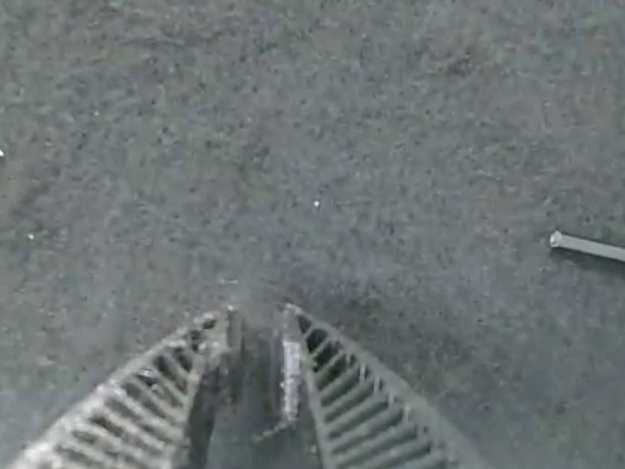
(1) need distance the point at [390, 85] to the point at [386, 195]
(in m) Digits only.
Solution: 0.023
(2) From the camera, how far is the point at [60, 224]? (in m) Digits only.
Solution: 0.139
(3) what is distance between the point at [127, 142] and the point at [572, 454]
(in m) Digits only.
Solution: 0.116
(4) If you measured straight from the point at [350, 127] to the point at [359, 297] with a ruler, what would you get? (in m) Digits only.
Solution: 0.036
